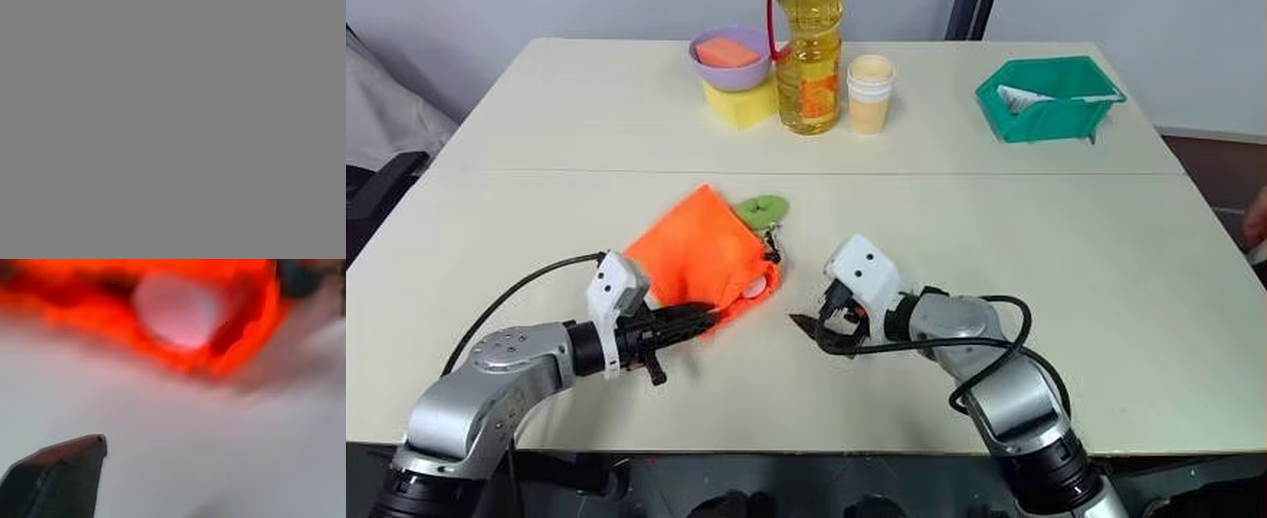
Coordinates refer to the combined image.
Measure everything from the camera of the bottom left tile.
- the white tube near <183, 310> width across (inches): 0.9
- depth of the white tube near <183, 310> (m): 0.151
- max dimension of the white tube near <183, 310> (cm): 3.1
